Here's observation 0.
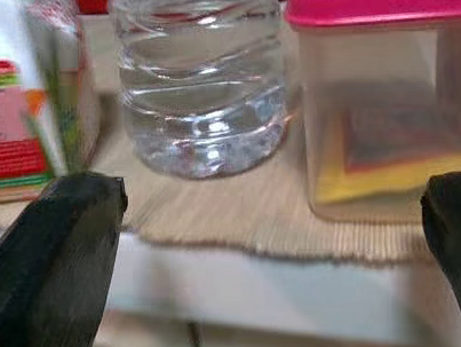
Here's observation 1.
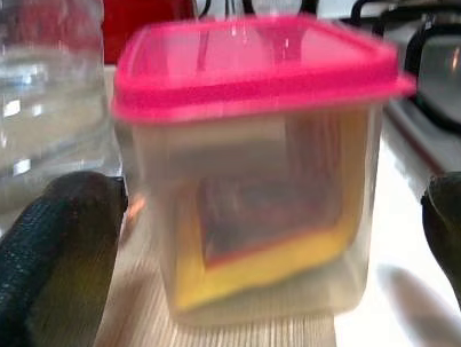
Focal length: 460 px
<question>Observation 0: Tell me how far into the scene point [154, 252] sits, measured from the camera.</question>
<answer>~144 millimetres.</answer>
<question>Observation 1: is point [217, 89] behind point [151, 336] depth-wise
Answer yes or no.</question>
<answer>No.</answer>
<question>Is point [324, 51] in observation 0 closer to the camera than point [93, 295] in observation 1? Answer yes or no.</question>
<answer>No.</answer>
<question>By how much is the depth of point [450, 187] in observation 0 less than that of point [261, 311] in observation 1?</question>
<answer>24 millimetres.</answer>
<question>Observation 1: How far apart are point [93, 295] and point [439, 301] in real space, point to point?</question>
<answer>~89 millimetres.</answer>
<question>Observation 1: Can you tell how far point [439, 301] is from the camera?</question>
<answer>~123 millimetres.</answer>
